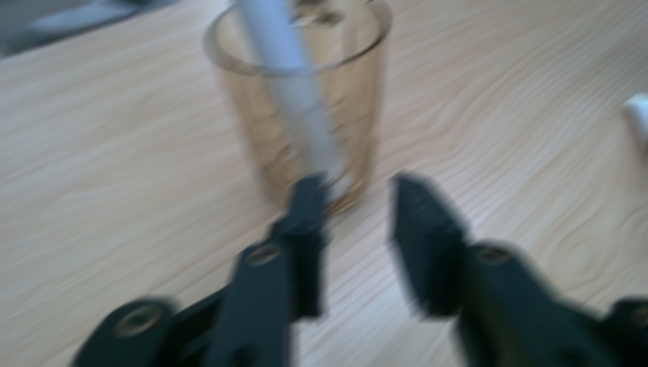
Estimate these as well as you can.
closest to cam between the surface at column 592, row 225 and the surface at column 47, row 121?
the surface at column 592, row 225
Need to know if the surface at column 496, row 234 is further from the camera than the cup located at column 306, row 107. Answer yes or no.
yes
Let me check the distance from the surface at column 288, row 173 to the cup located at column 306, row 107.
5 cm
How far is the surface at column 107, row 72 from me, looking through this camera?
31 cm
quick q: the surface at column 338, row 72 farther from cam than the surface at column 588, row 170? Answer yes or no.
no
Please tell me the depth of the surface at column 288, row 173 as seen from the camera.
17 cm
